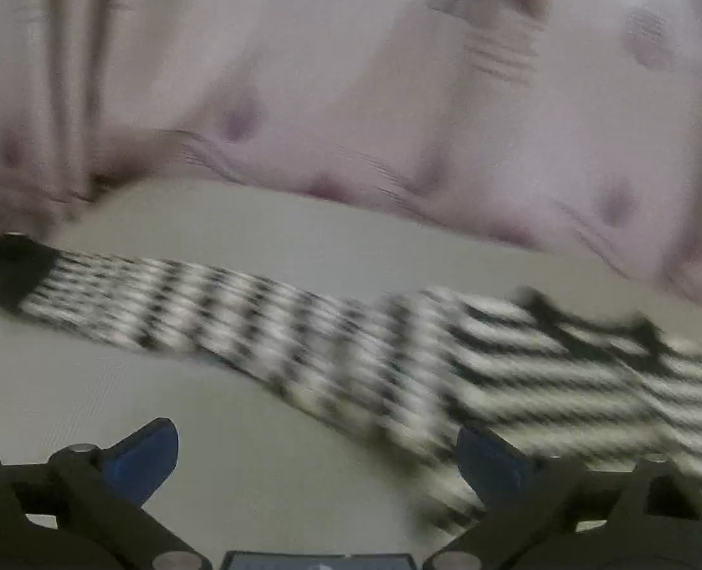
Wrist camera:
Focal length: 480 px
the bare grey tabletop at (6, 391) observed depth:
24.3 cm
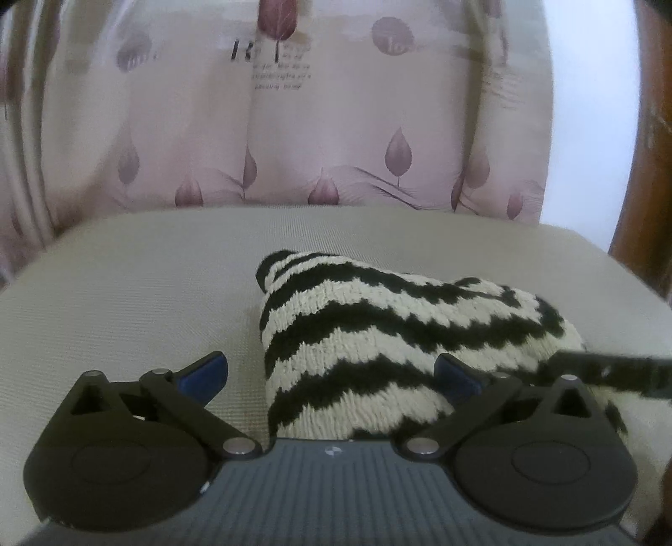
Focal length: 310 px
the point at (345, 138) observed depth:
52.3 cm
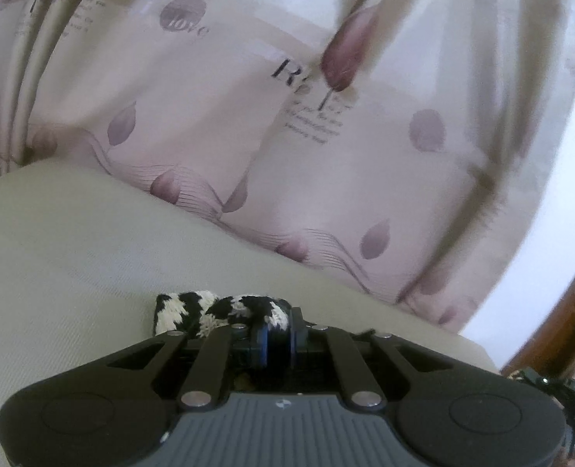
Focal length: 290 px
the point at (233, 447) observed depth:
4.4 cm
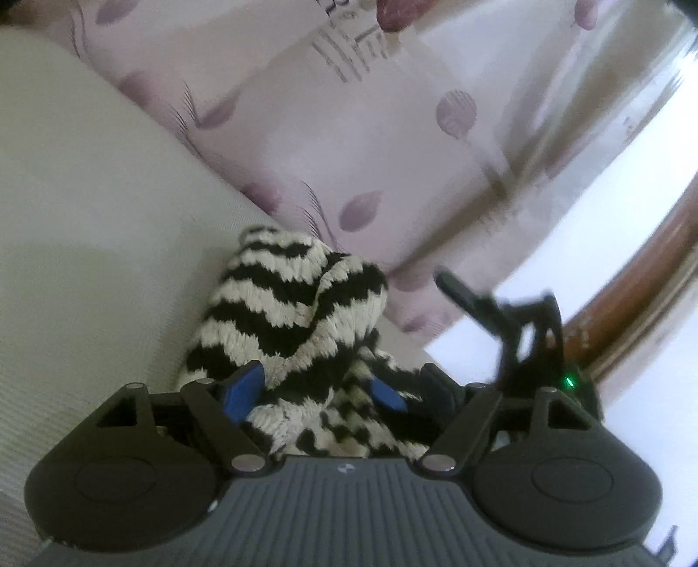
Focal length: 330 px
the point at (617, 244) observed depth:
73.6 cm
